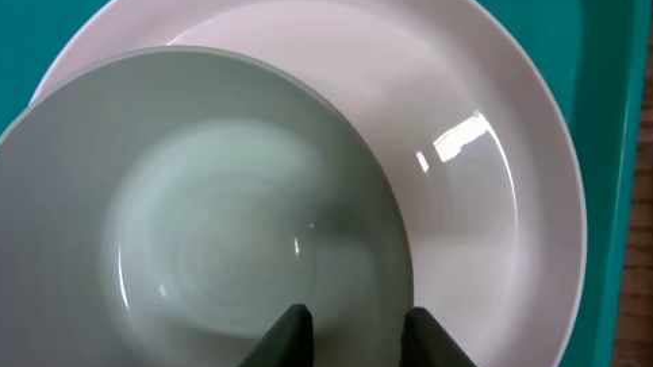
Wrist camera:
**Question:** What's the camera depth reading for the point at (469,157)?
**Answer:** 5.8 inches

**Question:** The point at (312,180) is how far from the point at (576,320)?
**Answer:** 3.8 inches

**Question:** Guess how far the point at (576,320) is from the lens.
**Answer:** 5.4 inches

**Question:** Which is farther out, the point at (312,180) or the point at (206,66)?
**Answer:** The point at (312,180)

